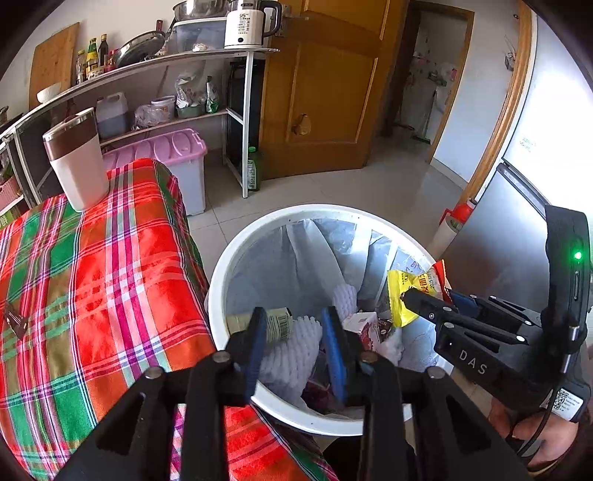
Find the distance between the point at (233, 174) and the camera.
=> 4.0 feet
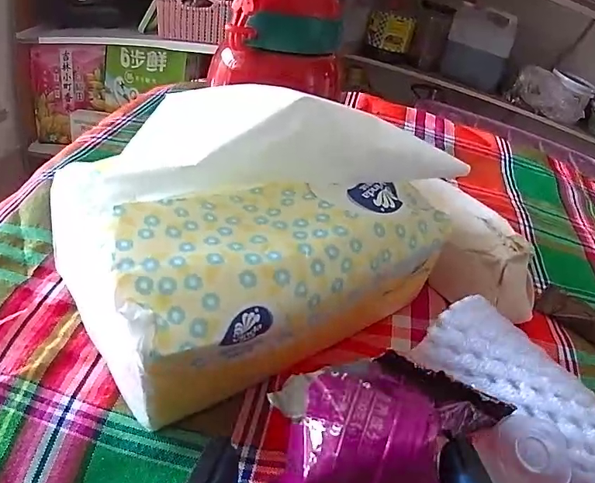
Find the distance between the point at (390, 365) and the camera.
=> 0.4 feet
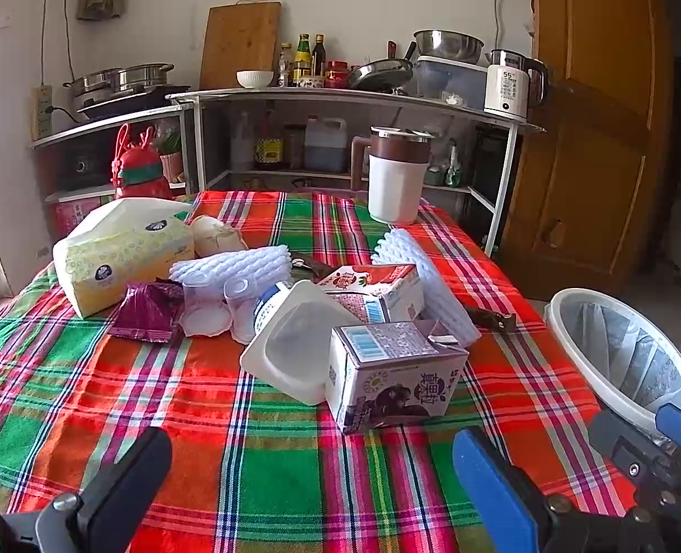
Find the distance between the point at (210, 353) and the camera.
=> 0.8 feet
